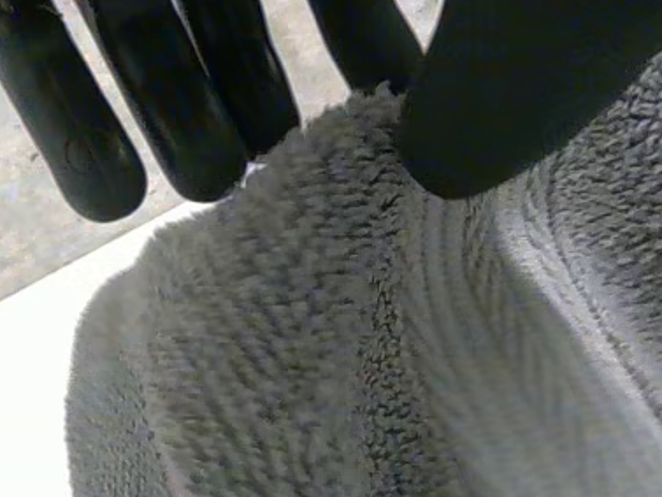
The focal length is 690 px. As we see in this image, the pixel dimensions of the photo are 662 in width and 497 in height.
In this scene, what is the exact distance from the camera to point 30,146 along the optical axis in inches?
22.60

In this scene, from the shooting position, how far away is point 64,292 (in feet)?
1.816

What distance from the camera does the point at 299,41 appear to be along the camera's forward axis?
0.658m

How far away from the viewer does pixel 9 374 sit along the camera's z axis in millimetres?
444

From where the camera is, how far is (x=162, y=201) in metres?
0.635

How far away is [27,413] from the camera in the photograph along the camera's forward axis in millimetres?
386

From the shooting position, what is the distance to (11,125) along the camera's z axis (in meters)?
0.563
